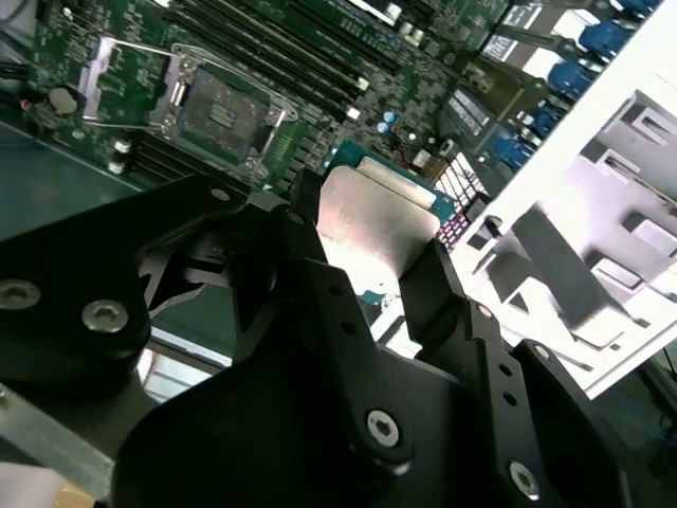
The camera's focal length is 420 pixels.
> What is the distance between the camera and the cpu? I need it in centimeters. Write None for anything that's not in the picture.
14.4
